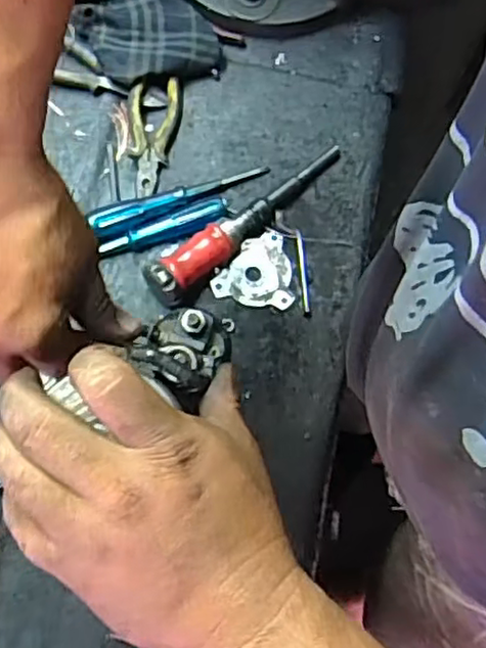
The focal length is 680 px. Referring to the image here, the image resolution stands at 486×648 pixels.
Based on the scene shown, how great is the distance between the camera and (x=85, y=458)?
29.2 centimetres

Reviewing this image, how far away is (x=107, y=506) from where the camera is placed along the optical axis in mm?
290

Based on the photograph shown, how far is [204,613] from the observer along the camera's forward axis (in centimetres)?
29.9

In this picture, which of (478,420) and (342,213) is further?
(342,213)

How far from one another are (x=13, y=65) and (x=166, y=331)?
0.182 meters

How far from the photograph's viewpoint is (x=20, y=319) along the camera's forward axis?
32.1 centimetres

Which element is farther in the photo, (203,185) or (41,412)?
(203,185)

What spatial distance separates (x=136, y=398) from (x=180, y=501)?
0.155ft

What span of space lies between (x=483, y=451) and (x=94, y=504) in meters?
0.196

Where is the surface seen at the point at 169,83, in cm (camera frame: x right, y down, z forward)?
(-8.1, -26.4, 72.9)

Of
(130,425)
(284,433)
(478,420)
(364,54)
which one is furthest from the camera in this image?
(364,54)

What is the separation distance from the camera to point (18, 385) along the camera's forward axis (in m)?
0.316

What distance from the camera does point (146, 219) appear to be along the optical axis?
26.97 inches

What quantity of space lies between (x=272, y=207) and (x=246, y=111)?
126mm

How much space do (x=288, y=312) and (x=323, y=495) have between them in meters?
0.184

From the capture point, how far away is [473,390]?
35.0cm

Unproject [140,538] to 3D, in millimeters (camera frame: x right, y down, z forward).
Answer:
(-42, 89, 291)

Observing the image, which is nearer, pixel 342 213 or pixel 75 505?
pixel 75 505

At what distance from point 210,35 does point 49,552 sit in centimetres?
59.3

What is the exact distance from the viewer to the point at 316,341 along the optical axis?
0.685 m

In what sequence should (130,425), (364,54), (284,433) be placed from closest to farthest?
1. (130,425)
2. (284,433)
3. (364,54)

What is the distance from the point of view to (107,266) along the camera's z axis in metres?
0.693

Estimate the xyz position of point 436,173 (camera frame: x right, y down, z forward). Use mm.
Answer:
(105, -82, 361)
